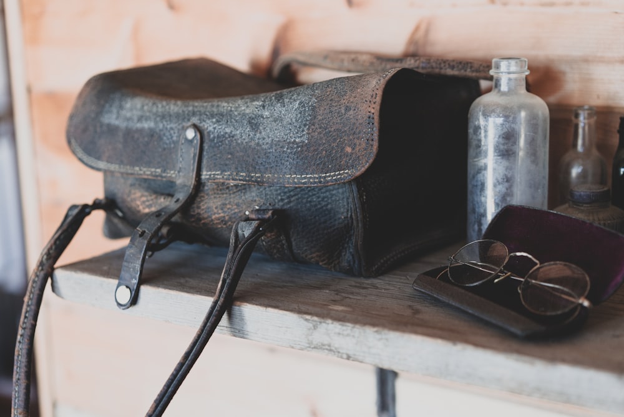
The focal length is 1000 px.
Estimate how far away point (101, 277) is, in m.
0.946
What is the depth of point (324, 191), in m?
0.889
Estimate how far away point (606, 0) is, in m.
0.979
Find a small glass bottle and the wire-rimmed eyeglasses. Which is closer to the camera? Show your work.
Small glass bottle: pixel (506, 147), depth ≈ 92.5 cm
Wire-rimmed eyeglasses: pixel (534, 283), depth ≈ 79.7 cm
Comparison: 79.7 < 92.5
Closer to the camera: wire-rimmed eyeglasses
